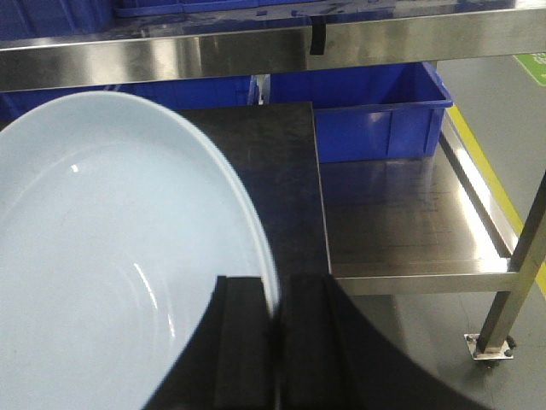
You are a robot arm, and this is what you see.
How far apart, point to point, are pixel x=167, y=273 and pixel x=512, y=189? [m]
1.613 m
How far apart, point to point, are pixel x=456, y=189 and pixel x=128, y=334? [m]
0.994 m
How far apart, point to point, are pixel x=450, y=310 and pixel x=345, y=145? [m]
0.531 m
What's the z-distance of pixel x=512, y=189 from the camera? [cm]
152.8 cm
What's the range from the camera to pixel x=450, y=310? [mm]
1180 mm
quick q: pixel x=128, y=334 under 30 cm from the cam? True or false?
true
